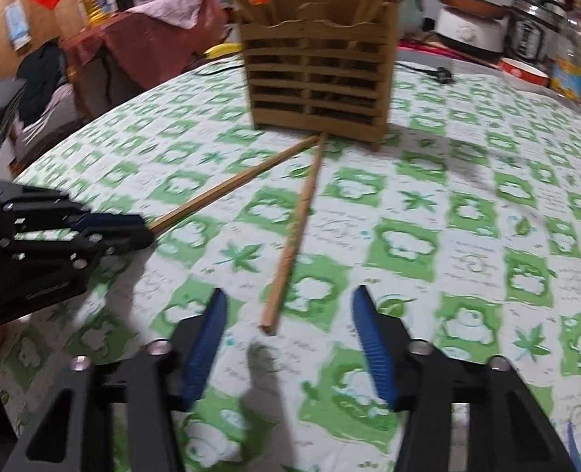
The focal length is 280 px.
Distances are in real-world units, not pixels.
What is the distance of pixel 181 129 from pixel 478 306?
34.4cm

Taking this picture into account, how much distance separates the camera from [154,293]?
158 mm

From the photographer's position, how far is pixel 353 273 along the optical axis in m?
0.16

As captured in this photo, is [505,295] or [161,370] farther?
[505,295]

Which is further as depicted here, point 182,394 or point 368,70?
point 368,70

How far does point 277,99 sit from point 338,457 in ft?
0.93

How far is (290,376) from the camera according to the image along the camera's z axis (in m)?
0.12

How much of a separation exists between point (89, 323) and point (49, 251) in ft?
0.18

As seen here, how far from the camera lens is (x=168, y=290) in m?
0.16

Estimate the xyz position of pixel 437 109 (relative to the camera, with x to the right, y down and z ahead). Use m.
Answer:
(0.190, -0.161, 0.302)

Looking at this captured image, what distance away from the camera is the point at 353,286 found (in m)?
0.15

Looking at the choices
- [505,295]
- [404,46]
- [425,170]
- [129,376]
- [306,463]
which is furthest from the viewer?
[404,46]

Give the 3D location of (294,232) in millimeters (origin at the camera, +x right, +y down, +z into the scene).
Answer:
(2, -2, 183)

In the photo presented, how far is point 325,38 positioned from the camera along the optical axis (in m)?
0.19

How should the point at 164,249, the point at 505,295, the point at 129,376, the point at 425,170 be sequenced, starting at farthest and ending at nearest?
the point at 425,170, the point at 164,249, the point at 505,295, the point at 129,376

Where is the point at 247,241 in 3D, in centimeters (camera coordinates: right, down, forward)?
(-2.8, 0.3, 18.2)

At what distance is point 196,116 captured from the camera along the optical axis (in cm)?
33.5

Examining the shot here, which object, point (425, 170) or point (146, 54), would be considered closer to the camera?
point (425, 170)

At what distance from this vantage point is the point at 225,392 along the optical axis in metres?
0.12

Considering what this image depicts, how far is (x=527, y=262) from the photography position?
0.14 meters

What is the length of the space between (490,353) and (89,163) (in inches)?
17.06

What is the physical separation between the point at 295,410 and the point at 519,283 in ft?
0.50

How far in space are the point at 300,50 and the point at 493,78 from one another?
1.505 ft
